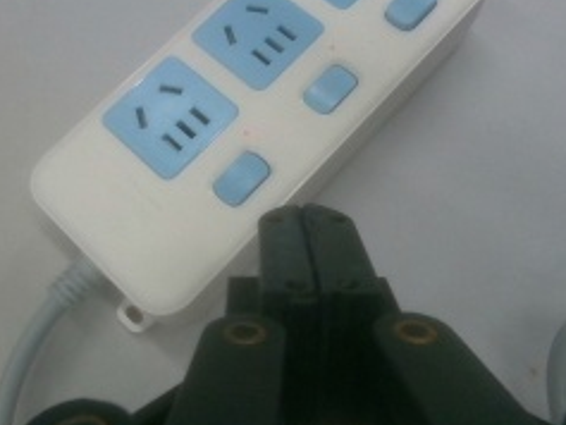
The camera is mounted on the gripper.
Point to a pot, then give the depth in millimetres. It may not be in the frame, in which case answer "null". null
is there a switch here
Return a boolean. true
